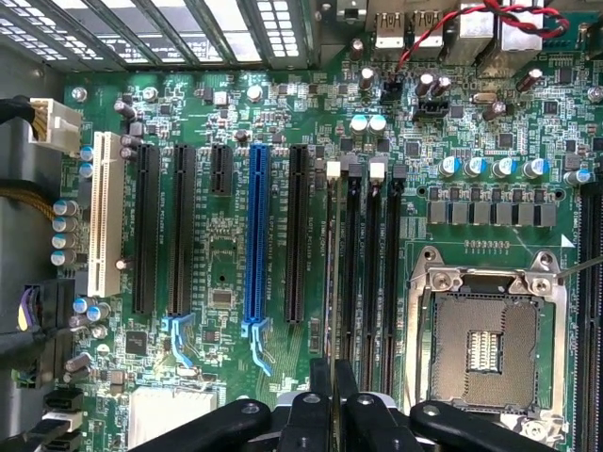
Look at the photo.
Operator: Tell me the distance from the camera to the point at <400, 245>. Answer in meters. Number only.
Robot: 0.190
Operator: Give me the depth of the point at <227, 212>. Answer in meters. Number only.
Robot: 0.199
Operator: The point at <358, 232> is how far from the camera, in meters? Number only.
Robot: 0.190
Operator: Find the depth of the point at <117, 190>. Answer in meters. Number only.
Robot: 0.197
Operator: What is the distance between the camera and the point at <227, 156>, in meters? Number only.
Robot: 0.195
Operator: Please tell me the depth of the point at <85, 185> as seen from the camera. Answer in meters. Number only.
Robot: 0.202
